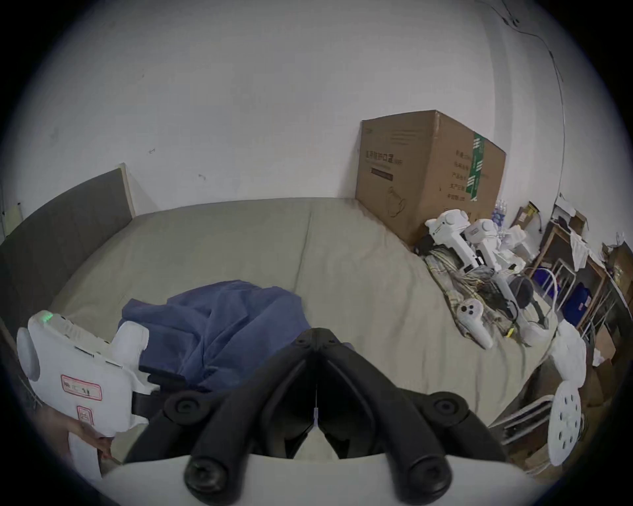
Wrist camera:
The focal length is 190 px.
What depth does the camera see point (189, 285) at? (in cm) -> 39.5 cm
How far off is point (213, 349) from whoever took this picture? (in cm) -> 23.6 cm
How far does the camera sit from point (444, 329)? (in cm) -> 32.7 cm
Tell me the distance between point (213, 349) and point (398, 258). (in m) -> 0.549 m
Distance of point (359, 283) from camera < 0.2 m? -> no
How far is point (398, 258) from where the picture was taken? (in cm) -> 56.1 cm
